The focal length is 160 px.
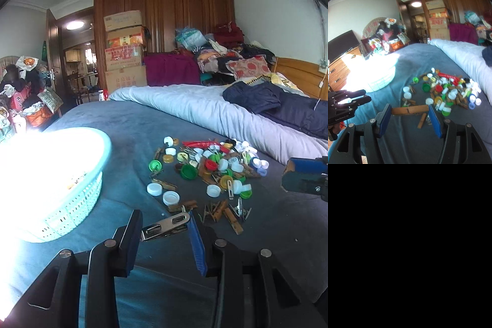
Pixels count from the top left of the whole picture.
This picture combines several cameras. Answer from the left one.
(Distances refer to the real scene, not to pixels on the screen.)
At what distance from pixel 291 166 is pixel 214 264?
6.22 inches

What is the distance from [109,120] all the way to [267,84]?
819mm

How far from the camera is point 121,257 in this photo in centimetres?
6.7

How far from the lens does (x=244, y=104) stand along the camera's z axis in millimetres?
562

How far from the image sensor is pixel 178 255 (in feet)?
0.689

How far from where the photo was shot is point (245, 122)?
1.559 feet

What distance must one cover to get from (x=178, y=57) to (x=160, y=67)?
264 mm

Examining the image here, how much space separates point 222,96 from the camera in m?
0.866

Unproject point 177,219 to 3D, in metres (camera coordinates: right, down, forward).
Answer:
(0.011, 0.045, 0.119)

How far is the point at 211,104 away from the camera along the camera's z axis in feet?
1.940

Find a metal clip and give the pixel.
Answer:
[165, 226]

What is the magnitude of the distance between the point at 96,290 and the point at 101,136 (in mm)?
318

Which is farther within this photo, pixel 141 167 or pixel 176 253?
pixel 141 167

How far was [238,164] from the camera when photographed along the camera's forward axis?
0.366 meters

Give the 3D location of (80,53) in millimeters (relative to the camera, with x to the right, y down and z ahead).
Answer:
(-2585, -3527, 3378)

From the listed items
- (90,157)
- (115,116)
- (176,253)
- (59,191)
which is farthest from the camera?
(115,116)

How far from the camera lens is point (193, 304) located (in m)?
0.142

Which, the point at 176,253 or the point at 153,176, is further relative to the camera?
the point at 153,176
